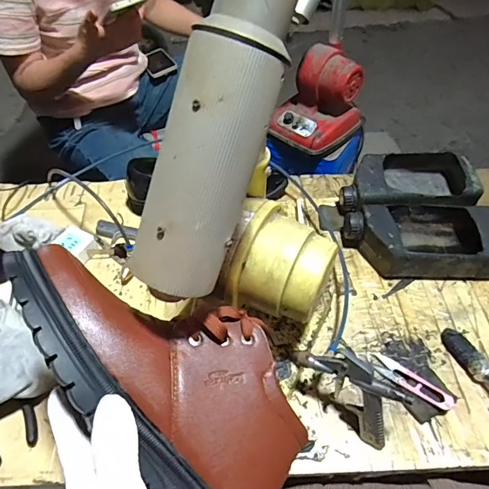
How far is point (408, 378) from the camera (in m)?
0.499
